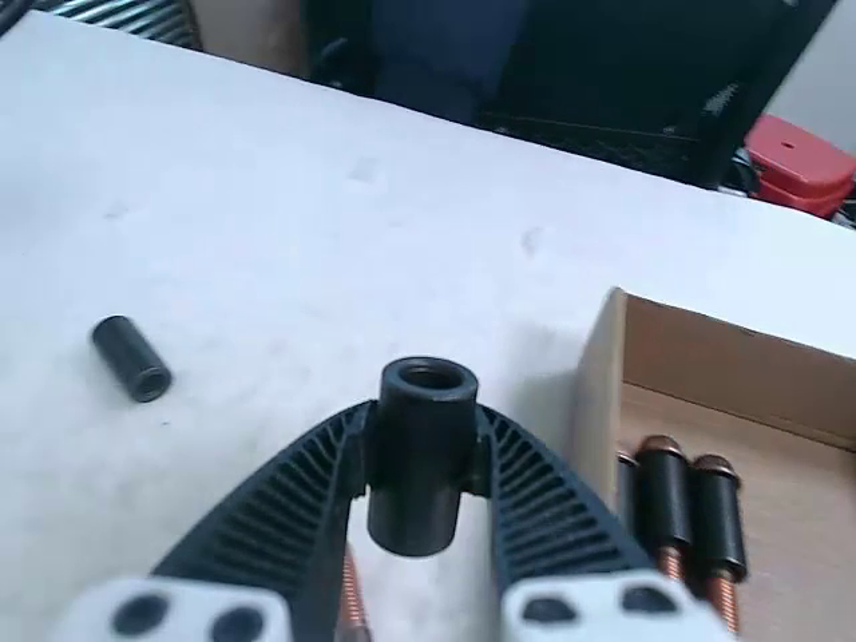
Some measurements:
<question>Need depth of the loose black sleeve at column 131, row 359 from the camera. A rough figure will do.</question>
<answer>24 cm</answer>
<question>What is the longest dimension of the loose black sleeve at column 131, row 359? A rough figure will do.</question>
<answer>4 cm</answer>
